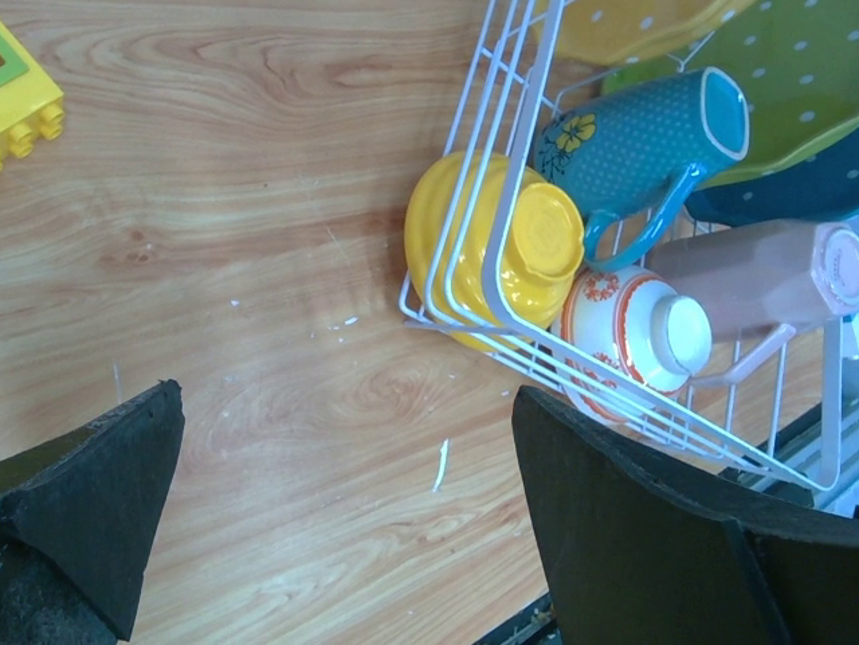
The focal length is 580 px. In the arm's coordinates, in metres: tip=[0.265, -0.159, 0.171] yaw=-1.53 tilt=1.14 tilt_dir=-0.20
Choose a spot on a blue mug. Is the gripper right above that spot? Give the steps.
Blue mug: pixel (636, 147)
Spot straight below the gripper: (197, 414)
Gap right in the picture ≈ 0.220 m
Gap up in the picture ≈ 0.157 m
Picture right, in the arm's axes = (cos(yaw), sin(yaw)) = (cos(-1.53), sin(-1.53)) = (0.041, -0.999)
Picture up, in the arm's axes = (-sin(yaw), cos(yaw)) = (0.999, 0.041)
Move = gap right · picture right + gap up · picture up = 0.220 · (0.041, -0.999) + 0.157 · (0.999, 0.041) = (0.166, -0.213) m
Goal = tip + move = (0.265, -0.159) + (0.166, -0.213) = (0.431, -0.372) m
Length of the move = √(0.166² + (-0.213)²) = 0.270 m
Lined up (within 0.02 m)? 0.270 ≥ 0.02, so no
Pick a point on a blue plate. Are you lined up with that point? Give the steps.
Blue plate: pixel (854, 175)
Spot straight below the gripper: (197, 414)
Gap right in the picture ≈ 0.405 m
Gap up in the picture ≈ 0.170 m
Picture right, in the arm's axes = (cos(yaw), sin(yaw)) = (cos(-1.53), sin(-1.53)) = (0.041, -0.999)
Picture up, in the arm's axes = (-sin(yaw), cos(yaw)) = (0.999, 0.041)
Move = gap right · picture right + gap up · picture up = 0.405 · (0.041, -0.999) + 0.170 · (0.999, 0.041) = (0.186, -0.398) m
Goal = tip + move = (0.265, -0.159) + (0.186, -0.398) = (0.451, -0.557) m
Length of the move = √(0.186² + (-0.398)²) = 0.439 m
Lined up (within 0.02 m)? 0.439 ≥ 0.02, so no
